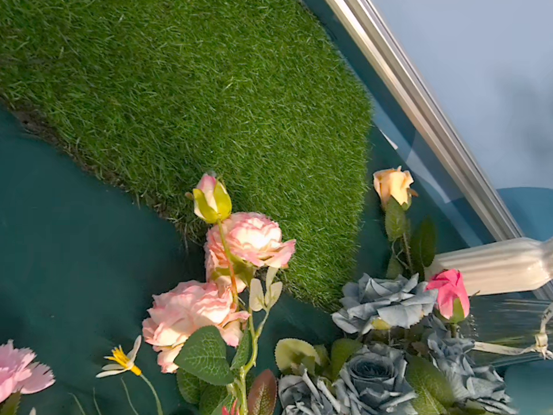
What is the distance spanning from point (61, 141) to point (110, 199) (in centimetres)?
4.7

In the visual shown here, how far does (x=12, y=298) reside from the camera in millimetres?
219

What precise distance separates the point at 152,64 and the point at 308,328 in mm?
255

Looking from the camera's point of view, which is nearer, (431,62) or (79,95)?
(79,95)

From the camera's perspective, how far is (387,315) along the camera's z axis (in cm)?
33.3

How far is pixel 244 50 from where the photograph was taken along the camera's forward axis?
0.37 m

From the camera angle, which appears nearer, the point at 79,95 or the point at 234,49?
the point at 79,95

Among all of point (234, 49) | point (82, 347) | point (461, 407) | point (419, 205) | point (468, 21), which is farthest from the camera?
point (419, 205)

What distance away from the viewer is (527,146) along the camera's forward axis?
0.54 metres

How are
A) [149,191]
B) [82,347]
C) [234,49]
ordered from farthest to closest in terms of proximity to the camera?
[234,49]
[149,191]
[82,347]

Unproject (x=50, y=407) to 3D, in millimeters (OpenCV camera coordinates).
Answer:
(-133, 110, 218)

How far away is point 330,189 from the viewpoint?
0.42 meters

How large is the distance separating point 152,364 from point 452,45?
1.480 feet

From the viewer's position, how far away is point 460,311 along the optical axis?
0.42 m

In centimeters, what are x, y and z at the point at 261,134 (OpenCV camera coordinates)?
(-1.5, -6.2, 36.4)

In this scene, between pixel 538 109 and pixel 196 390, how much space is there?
0.50 meters

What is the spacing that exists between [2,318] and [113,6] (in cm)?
21.6

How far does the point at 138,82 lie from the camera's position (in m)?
0.29

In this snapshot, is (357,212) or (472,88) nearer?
(357,212)

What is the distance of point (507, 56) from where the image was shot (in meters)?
0.46

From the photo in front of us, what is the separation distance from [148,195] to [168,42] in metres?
0.12

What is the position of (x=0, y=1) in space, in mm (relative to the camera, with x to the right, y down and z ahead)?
(-172, -120, 242)

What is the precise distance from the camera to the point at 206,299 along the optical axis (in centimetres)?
25.3
